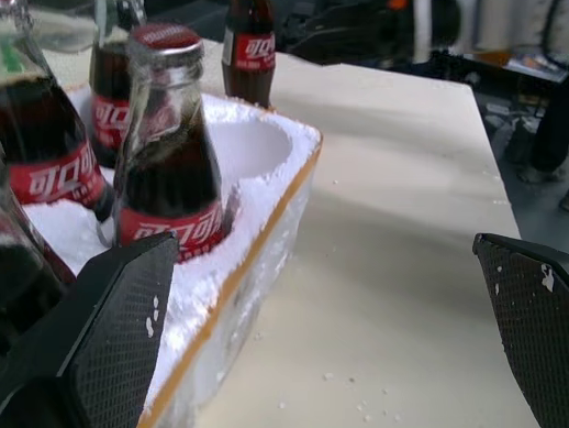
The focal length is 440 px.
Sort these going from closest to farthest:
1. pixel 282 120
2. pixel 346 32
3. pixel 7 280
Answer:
1. pixel 7 280
2. pixel 282 120
3. pixel 346 32

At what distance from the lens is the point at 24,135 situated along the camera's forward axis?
0.198 meters

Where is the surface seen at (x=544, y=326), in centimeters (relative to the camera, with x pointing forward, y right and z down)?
(7.5, 4.6, 2.0)

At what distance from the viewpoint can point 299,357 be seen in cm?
26.4

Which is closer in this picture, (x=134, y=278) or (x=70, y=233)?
(x=134, y=278)

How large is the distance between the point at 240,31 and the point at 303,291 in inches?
9.97

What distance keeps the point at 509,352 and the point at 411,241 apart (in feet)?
0.908

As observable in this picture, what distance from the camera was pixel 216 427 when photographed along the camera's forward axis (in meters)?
0.227

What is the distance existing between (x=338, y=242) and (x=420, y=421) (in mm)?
146

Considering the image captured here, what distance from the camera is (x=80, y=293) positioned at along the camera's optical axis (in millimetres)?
68

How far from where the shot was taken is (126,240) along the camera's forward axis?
19.2 centimetres

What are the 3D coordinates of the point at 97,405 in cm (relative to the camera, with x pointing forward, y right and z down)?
(6.1, -2.7, 2.7)

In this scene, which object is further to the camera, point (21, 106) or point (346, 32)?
point (346, 32)

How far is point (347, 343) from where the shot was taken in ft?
0.903

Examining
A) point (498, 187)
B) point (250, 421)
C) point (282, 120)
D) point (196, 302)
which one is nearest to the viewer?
point (196, 302)

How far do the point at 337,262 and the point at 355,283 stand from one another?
23 mm

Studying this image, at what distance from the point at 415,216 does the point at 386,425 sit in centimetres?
19.8

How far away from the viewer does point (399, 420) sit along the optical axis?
240mm

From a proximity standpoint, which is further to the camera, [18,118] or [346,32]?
[346,32]

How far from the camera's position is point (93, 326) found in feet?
0.201

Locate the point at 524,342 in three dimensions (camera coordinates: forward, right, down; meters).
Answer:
(0.082, 0.046, 0.025)

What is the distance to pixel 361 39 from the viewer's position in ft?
1.160

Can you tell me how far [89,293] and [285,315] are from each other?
22.8cm
